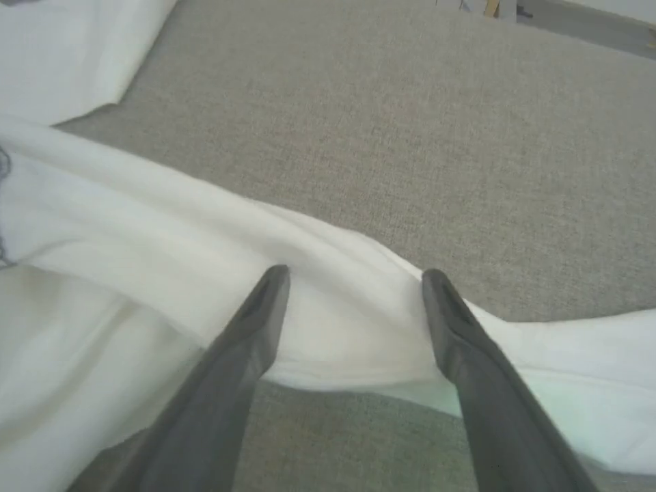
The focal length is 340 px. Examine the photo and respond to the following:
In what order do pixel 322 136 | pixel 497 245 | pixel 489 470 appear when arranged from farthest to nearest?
pixel 322 136, pixel 497 245, pixel 489 470

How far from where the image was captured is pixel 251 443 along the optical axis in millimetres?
120

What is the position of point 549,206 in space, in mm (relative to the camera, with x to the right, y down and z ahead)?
(107, -19, 157)

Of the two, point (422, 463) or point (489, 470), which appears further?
point (422, 463)

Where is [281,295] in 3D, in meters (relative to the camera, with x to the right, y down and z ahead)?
(-0.013, 0.014, 0.099)

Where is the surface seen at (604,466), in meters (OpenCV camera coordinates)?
(0.094, 0.075, 0.106)

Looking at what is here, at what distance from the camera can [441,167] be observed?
166mm

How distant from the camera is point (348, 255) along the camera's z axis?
0.126 metres

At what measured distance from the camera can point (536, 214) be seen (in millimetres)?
155

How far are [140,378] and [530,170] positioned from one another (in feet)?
0.631

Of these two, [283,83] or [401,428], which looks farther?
[283,83]

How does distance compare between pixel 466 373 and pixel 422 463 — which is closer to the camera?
pixel 466 373

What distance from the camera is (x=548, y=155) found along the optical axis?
0.561 ft

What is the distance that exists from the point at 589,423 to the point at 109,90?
0.265 meters

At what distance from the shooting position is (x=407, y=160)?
0.548ft

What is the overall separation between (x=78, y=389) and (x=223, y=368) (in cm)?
7.3

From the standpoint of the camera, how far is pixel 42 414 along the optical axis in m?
0.107

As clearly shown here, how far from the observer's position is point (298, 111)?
181mm

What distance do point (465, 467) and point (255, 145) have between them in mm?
163

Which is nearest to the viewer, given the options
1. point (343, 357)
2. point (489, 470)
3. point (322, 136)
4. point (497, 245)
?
point (489, 470)

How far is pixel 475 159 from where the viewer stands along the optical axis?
0.168 metres

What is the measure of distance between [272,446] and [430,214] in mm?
114

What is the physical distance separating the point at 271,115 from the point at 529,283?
0.149m
